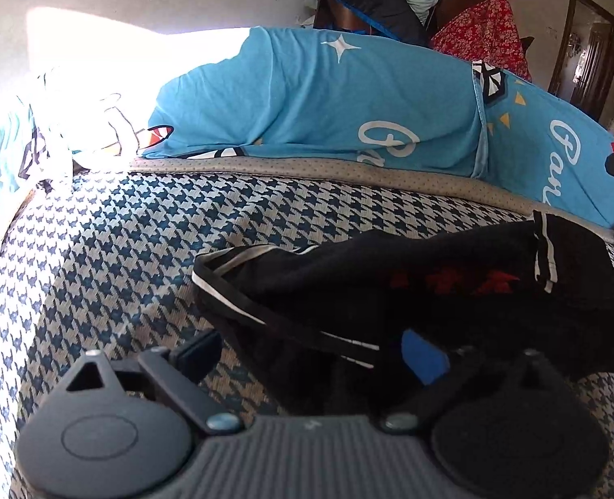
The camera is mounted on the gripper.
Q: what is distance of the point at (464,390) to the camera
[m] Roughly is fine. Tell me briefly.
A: It's 0.07 meters away.
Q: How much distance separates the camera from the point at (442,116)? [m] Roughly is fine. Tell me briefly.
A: That's 0.33 meters.
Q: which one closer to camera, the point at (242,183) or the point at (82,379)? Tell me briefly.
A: The point at (82,379), by the look of it.
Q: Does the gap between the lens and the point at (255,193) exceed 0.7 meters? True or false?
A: False
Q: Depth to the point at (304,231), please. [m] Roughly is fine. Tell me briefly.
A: That's 0.29 meters.
